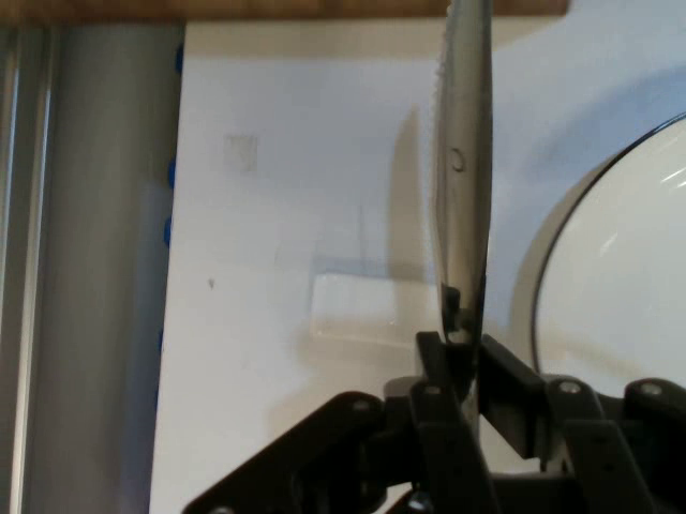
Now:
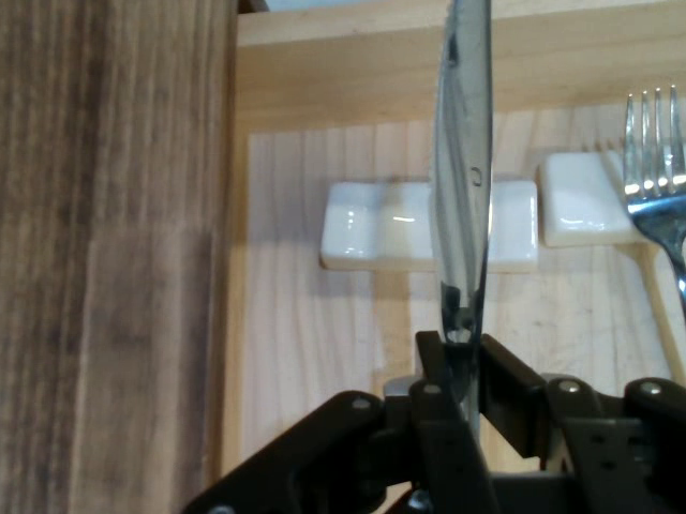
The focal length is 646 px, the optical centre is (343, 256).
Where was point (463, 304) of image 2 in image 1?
moved
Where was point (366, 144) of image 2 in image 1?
out of view
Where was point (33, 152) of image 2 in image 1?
out of view
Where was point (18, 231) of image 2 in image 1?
out of view
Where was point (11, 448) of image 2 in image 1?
out of view
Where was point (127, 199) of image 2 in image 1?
out of view
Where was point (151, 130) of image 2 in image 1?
out of view
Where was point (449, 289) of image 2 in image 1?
moved
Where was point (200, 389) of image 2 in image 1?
out of view
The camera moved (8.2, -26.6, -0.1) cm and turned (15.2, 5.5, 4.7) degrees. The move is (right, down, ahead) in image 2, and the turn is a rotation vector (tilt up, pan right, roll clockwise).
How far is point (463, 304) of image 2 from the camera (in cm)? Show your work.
In image 1: it moved, so can't triangulate
Estimated depth ~ 17.6 cm
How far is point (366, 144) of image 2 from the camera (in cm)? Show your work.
In image 1: out of view, so can't triangulate
Estimated depth ~ 35.7 cm
